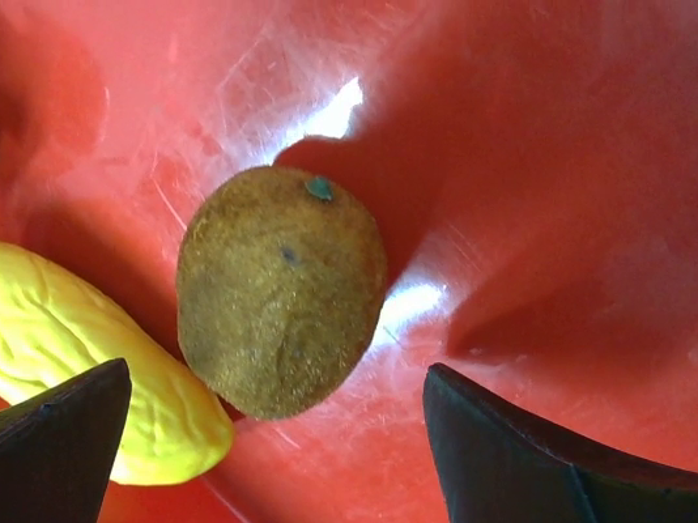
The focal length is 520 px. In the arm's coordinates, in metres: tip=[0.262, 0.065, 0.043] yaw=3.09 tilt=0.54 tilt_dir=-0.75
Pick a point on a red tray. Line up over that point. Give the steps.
Red tray: at (514, 137)
Where the gripper would land: (272, 375)
Gap right in the picture ≈ 0.050 m
Gap up in the picture ≈ 0.066 m
Picture right, in the arm's axes = (cos(yaw), sin(yaw)) = (cos(3.09), sin(3.09)) = (-0.999, 0.052)
Picture up, in the arm's axes = (-sin(yaw), cos(yaw)) = (-0.052, -0.999)
Move = gap right · picture right + gap up · picture up = 0.050 · (-0.999, 0.052) + 0.066 · (-0.052, -0.999) = (-0.053, -0.063) m
New position = tip + move = (0.262, 0.065) + (-0.053, -0.063) = (0.209, 0.002) m
Length of the move = √((-0.053)² + (-0.063)²) = 0.082 m
Lined up before the move (within 0.02 m)? 0.082 ≥ 0.02, so no
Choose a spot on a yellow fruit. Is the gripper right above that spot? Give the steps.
Yellow fruit: at (24, 323)
Where the gripper would land: (272, 375)
Gap right in the picture ≈ -0.088 m
Gap up in the picture ≈ 0.001 m
Picture right, in the arm's axes = (cos(yaw), sin(yaw)) = (cos(3.09), sin(3.09)) = (-0.999, 0.052)
Picture up, in the arm's axes = (-sin(yaw), cos(yaw)) = (-0.052, -0.999)
Move = gap right · picture right + gap up · picture up = -0.088 · (-0.999, 0.052) + 0.001 · (-0.052, -0.999) = (0.088, -0.006) m
New position = tip + move = (0.262, 0.065) + (0.088, -0.006) = (0.350, 0.059) m
Length of the move = √(0.088² + (-0.006)²) = 0.088 m
Lined up (within 0.02 m)? 0.088 ≥ 0.02, so no
